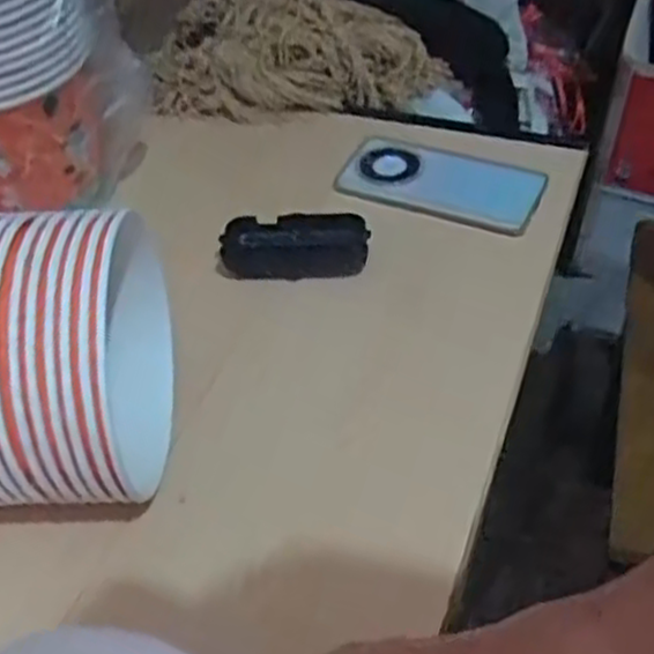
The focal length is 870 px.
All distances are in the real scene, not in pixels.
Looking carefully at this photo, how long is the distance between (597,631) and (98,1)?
0.56 meters

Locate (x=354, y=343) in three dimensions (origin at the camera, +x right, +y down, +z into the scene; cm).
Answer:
(1.9, 1.2, 59.7)

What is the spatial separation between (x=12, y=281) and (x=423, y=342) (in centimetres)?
26.9

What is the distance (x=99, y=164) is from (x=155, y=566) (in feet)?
1.14

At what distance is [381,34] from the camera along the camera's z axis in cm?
83.3

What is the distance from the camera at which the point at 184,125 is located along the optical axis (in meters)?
0.81

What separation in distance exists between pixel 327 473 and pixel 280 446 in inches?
1.42

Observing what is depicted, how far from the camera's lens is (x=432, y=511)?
514mm

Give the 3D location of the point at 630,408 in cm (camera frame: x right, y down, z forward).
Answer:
(28.3, 7.6, 81.2)

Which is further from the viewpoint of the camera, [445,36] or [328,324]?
[445,36]

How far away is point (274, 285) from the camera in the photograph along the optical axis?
2.108 ft

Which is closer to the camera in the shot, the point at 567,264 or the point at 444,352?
the point at 444,352

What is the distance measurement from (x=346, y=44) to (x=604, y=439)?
61.6 centimetres

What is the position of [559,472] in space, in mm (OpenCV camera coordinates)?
(292, 182, 1090)

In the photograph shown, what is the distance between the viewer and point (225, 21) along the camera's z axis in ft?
2.72

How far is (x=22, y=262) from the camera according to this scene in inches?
18.97

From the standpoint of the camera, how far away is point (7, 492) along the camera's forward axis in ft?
1.62

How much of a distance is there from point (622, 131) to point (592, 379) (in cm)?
39.0

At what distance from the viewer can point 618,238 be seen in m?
1.38

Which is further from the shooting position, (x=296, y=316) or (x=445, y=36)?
(x=445, y=36)

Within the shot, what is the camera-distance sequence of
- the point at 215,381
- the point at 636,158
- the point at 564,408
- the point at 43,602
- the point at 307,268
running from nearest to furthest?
the point at 43,602 < the point at 215,381 < the point at 307,268 < the point at 564,408 < the point at 636,158

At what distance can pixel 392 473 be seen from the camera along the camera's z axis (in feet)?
1.77

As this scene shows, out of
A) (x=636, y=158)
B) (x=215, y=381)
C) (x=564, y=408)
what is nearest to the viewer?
(x=215, y=381)
